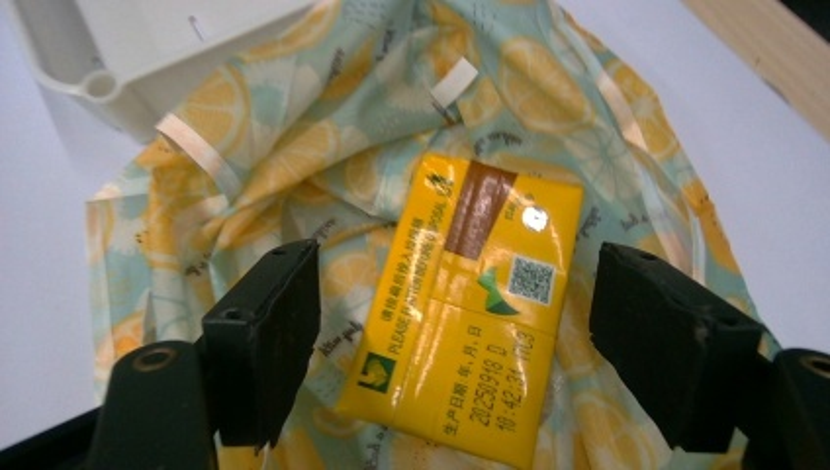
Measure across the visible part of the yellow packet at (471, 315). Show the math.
Physical span ~ 6.2 cm
Opposite edges: (433, 439), (517, 172)
Span in pixels = sqrt((517 - 433)**2 + (439 - 172)**2) = 280 px
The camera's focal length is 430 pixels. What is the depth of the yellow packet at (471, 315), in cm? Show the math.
Depth = focal length * physical span / span in pixels = 430 * 6.2 / 280 = 9.5 cm
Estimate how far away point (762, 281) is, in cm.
21.2
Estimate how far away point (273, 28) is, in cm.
20.5
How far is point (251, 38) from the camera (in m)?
0.204
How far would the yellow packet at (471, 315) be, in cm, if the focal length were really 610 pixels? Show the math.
Depth = focal length * physical span / span in pixels = 610 * 6.2 / 280 = 13.5 cm
